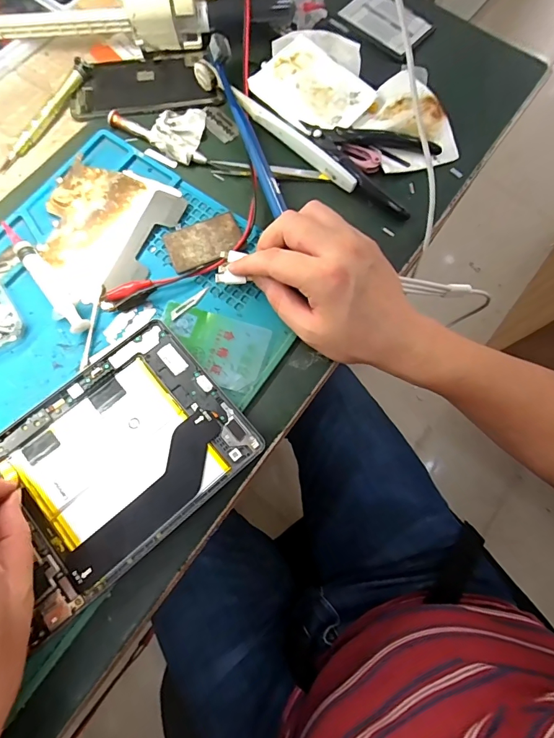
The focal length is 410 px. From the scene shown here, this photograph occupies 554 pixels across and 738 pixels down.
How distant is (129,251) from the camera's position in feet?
1.075

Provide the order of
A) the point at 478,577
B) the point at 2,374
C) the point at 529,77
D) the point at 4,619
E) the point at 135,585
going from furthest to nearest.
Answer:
the point at 478,577
the point at 529,77
the point at 2,374
the point at 135,585
the point at 4,619

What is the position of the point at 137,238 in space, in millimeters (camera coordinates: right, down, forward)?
(-114, -107, 331)

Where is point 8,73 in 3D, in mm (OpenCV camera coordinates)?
(-249, -275, 379)

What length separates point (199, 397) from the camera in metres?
0.293

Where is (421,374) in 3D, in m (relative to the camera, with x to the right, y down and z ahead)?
(0.104, 0.004, 0.293)

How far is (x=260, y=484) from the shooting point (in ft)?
3.360

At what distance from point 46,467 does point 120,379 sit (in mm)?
76

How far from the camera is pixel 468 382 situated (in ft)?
0.975

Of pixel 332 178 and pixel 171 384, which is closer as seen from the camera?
pixel 171 384

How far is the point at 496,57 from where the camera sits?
377 mm

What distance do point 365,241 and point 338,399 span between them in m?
0.340

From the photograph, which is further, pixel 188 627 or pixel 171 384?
pixel 188 627

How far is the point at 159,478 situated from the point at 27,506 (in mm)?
88

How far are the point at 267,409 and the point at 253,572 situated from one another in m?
0.312

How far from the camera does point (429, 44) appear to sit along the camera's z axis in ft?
1.351

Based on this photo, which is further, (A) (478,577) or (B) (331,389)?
(B) (331,389)

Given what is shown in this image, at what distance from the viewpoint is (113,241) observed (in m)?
0.329

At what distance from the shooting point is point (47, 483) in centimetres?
27.5

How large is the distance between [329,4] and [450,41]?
12.4 centimetres

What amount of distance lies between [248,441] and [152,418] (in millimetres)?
70

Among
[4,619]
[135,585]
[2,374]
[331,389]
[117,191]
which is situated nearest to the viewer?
[4,619]

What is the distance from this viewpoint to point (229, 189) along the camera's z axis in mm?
353
